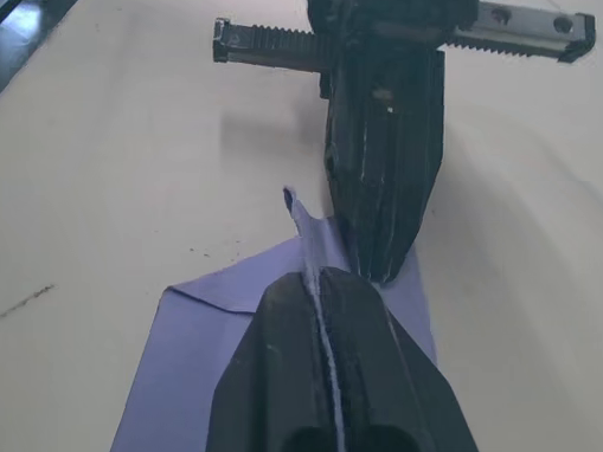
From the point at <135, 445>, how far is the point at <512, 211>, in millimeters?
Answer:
about 170 mm
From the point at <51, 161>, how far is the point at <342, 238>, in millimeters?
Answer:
about 108 mm
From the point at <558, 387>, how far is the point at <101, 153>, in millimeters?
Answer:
about 174 mm
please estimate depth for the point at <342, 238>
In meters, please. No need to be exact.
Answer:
about 0.15 m
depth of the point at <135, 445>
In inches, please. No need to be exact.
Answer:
about 4 in
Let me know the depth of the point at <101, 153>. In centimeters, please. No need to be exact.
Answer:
about 17 cm
